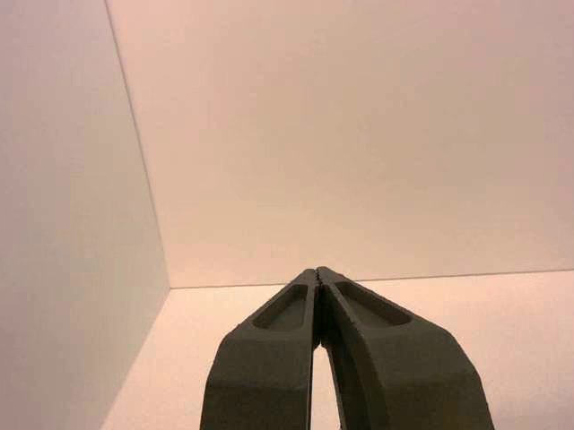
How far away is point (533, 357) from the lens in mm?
532

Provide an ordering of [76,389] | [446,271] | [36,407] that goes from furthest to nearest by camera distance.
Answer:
[446,271] > [76,389] > [36,407]

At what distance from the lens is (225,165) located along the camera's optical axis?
615 mm

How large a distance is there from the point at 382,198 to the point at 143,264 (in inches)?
15.62

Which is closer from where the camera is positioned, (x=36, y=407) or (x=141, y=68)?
(x=36, y=407)

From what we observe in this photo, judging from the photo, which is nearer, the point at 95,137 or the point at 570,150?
the point at 95,137

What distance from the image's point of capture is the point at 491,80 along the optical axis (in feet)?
1.848

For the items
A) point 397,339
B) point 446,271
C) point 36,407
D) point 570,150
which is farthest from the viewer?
point 446,271

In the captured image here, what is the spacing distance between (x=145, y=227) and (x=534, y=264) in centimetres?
68.4

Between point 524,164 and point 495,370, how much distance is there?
1.065 feet

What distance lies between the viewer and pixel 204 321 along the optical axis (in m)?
0.625

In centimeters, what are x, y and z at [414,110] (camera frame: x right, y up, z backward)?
(19.2, 15.7, -58.1)

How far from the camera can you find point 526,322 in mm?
589

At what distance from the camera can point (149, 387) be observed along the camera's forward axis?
0.518m

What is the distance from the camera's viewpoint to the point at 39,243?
0.388 m

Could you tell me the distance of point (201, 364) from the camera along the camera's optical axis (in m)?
0.547

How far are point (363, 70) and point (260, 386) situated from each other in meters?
0.555

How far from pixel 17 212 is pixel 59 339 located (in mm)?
144

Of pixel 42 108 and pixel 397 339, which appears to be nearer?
pixel 397 339

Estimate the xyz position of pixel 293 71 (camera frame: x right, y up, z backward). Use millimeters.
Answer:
(10, 206, -557)

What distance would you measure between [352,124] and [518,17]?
26.5cm

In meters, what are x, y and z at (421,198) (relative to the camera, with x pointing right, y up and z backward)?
(0.222, 0.027, -0.640)

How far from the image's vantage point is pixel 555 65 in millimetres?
556
